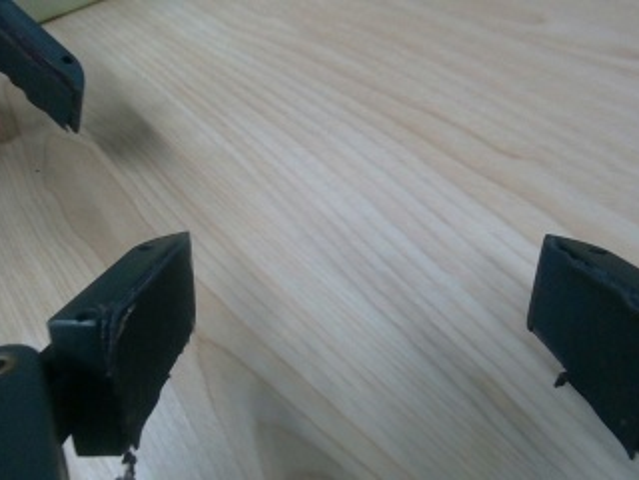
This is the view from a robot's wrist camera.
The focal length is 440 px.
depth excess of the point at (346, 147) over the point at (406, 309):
4.3 cm
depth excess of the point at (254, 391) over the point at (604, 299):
4.7 cm
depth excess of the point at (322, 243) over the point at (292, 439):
3.6 cm
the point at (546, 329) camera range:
8.9 cm
